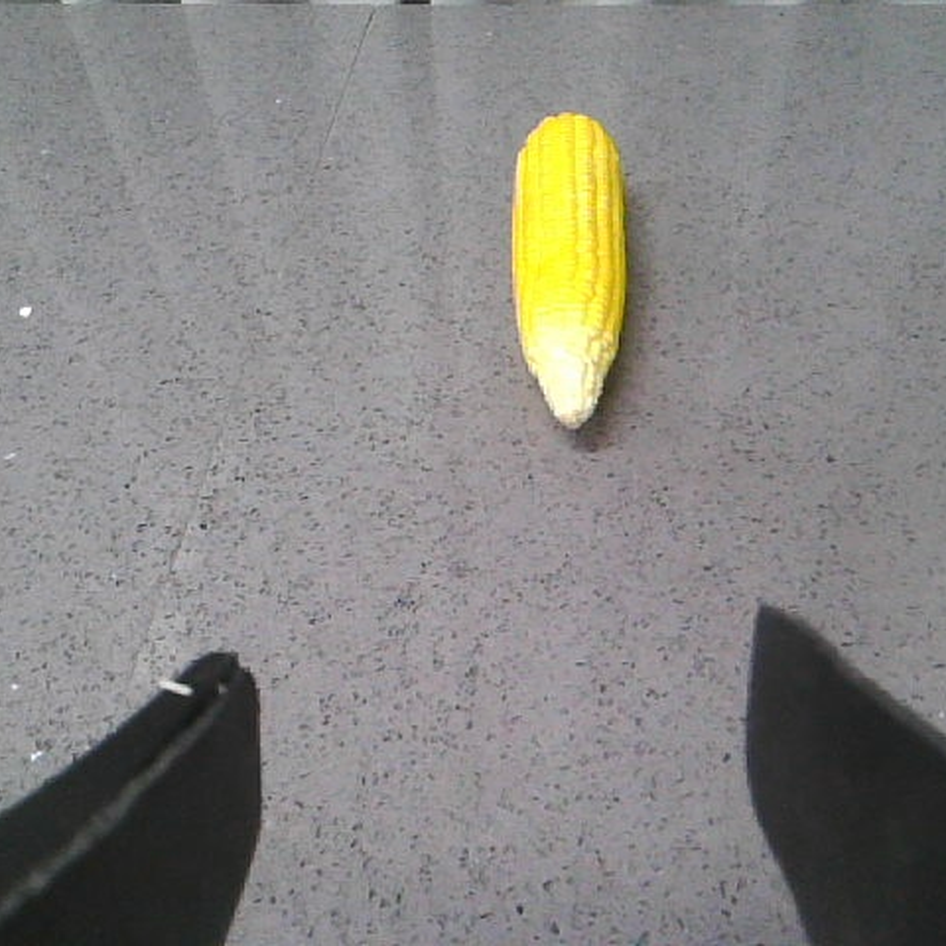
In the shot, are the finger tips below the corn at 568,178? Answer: yes
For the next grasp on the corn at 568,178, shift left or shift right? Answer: right
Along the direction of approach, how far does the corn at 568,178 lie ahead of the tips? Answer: ~33.6 cm
